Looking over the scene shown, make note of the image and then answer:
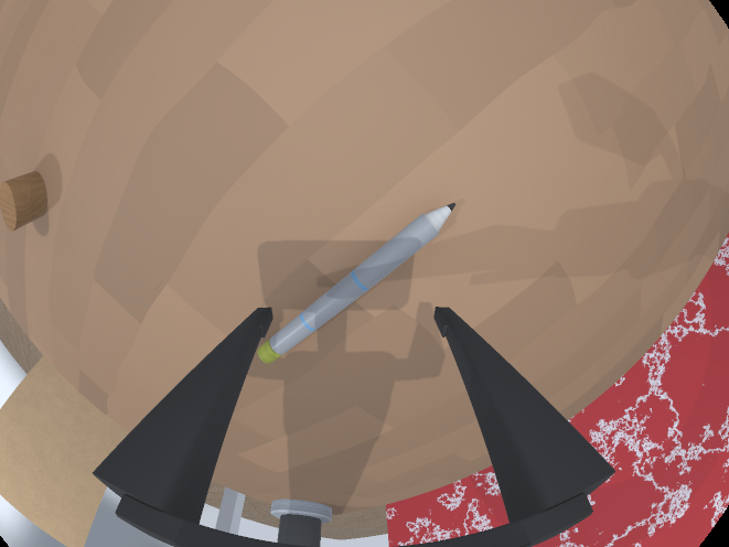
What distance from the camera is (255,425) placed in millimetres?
182

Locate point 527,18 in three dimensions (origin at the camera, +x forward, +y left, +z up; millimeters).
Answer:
(70, -75, 113)

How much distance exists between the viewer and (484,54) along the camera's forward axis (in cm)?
8.1

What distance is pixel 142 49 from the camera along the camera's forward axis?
0.066 meters

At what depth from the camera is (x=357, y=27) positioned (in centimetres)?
7.6

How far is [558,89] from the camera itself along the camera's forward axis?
8.6cm

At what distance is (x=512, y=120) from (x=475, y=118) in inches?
0.72

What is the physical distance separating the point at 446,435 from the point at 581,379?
0.449ft

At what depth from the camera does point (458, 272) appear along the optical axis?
0.127 m

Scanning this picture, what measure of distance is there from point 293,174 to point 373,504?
0.415 metres

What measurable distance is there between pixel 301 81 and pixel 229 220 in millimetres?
66

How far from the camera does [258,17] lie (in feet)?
0.229

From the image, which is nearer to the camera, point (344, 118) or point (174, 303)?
point (344, 118)

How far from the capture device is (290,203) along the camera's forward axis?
10.8cm

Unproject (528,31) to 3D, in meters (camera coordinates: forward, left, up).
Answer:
(0.074, -0.075, 0.107)

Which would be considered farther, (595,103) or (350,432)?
(350,432)

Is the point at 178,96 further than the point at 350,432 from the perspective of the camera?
No
